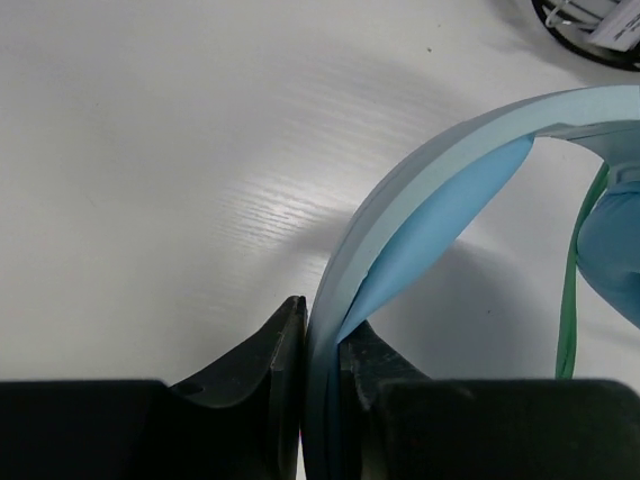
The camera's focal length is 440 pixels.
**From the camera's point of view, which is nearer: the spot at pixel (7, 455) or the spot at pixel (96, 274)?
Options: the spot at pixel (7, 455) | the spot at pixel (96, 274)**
the spot at pixel (7, 455)

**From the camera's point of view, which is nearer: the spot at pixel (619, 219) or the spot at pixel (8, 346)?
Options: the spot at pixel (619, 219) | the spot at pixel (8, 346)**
the spot at pixel (619, 219)

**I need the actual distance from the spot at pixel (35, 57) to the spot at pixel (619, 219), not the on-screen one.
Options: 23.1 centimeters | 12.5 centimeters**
23.1 centimeters

